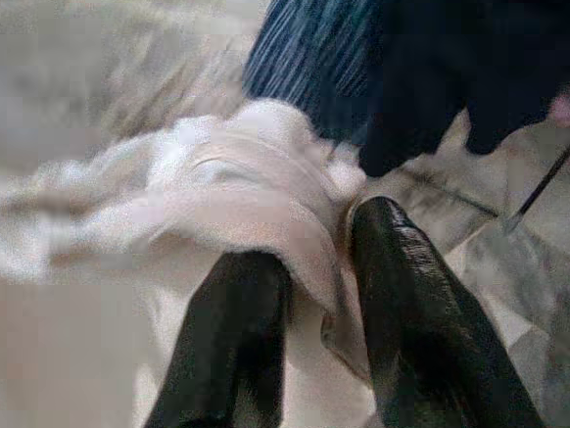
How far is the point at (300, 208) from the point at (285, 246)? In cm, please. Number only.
1.2
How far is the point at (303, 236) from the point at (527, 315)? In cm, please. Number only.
108.4
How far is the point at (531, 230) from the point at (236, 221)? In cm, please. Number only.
127.6
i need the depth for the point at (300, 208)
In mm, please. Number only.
77
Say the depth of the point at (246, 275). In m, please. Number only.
0.063
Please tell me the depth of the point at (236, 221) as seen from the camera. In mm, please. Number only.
69
